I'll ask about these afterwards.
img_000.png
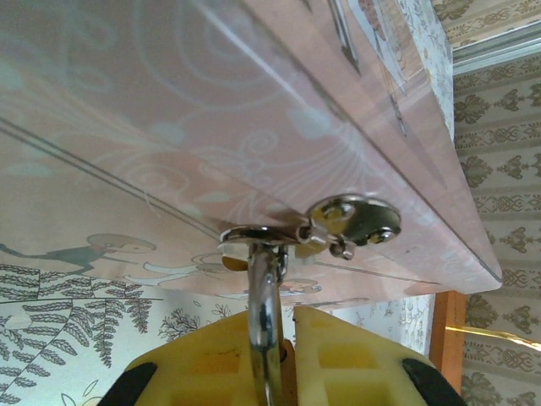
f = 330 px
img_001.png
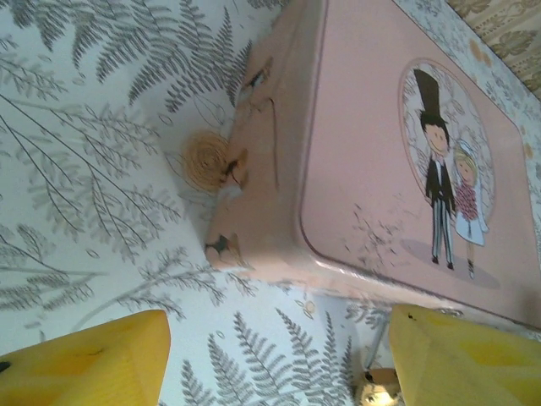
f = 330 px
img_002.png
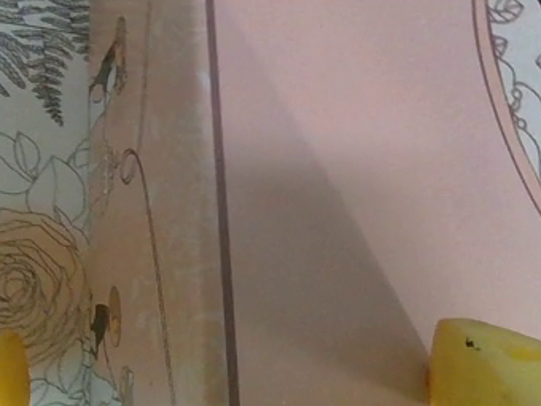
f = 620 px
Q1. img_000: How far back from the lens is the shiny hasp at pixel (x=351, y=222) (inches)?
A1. 2.6

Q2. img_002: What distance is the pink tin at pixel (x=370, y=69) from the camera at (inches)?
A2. 4.2

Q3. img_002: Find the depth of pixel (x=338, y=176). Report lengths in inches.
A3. 3.9

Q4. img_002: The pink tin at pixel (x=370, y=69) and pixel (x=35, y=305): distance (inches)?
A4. 4.0

